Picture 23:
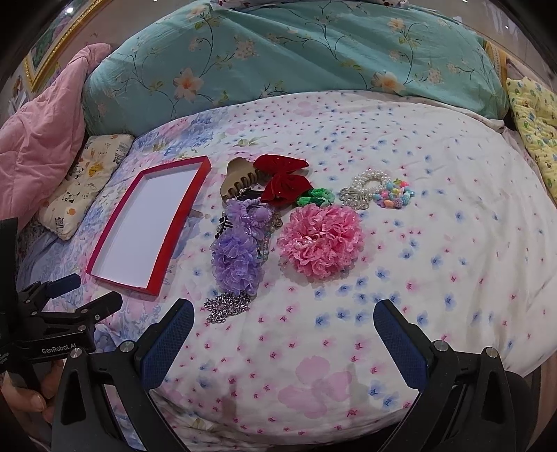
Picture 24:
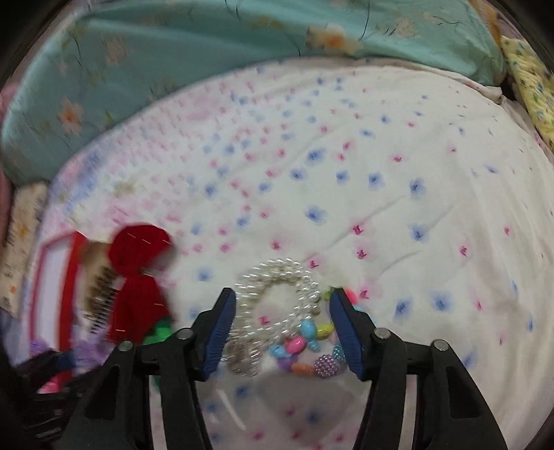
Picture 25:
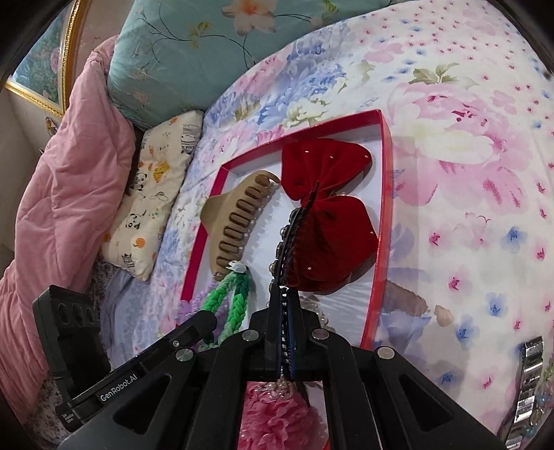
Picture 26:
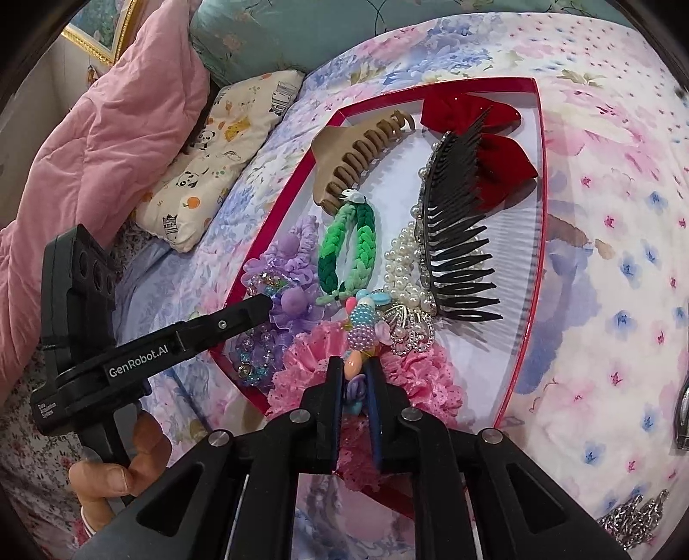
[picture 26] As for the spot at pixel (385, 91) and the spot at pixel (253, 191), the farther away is the spot at pixel (253, 191).
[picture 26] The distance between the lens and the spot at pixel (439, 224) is 5 in.
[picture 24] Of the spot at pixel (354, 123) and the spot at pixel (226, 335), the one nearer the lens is the spot at pixel (226, 335).
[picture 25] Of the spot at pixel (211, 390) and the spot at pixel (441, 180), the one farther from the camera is the spot at pixel (441, 180).
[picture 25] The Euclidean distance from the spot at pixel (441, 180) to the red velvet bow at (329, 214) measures 3 in.
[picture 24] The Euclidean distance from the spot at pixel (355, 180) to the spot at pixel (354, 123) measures 3 in.
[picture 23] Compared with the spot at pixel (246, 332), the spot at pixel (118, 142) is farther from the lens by 13 in.
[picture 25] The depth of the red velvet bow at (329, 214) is 6 in.
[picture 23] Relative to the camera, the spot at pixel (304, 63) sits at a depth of 17 in.
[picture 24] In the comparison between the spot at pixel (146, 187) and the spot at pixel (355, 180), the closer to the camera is the spot at pixel (355, 180).
